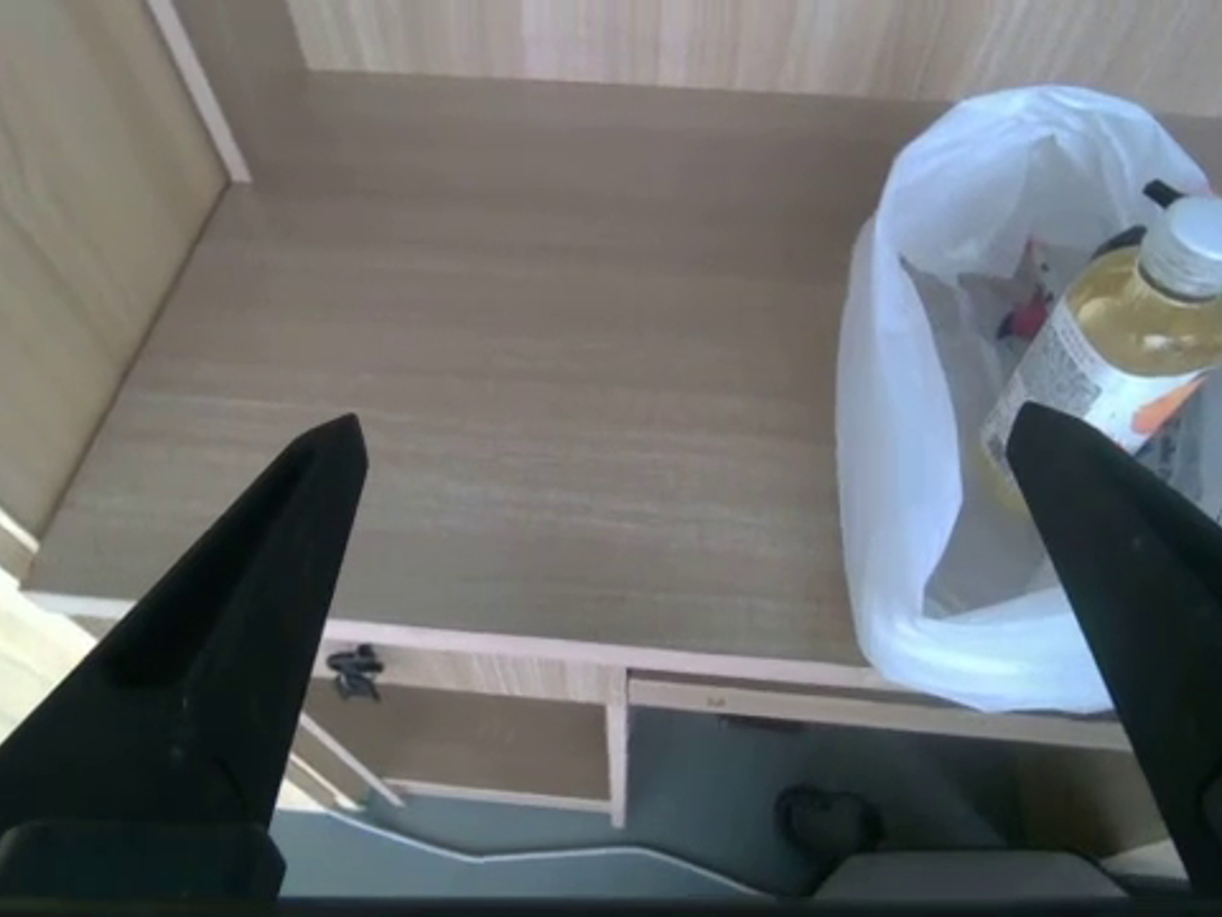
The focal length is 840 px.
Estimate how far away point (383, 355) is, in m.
0.499
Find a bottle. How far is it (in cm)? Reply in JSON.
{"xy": [1141, 329], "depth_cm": 34.1}
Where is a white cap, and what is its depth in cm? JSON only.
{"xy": [1207, 233], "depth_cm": 31.6}
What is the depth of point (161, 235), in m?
0.517
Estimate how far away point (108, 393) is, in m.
0.479
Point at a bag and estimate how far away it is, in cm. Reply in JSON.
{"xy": [1032, 166], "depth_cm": 47.7}
